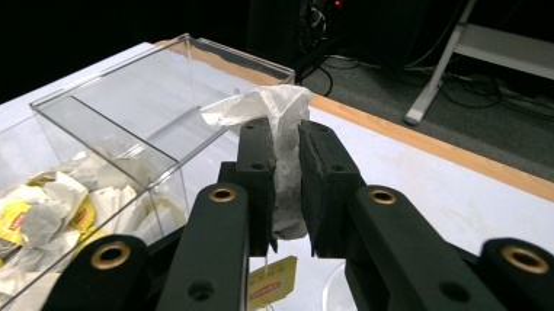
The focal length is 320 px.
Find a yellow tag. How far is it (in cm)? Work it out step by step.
Position in the image: (5, 228)
Endpoints: (5, 238), (13, 202)
Size in pixels = √((13 - 5)² + (238 - 202)²) = 37 px
True size ≈ 2.7 cm
Depth = focal length · true size / size in pixels = 320 · 2.7 / 37 = 23.4 cm
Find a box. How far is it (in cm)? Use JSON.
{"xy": [112, 140], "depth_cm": 25.5}
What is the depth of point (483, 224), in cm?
31.8
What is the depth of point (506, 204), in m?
0.338
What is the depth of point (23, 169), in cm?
28.6
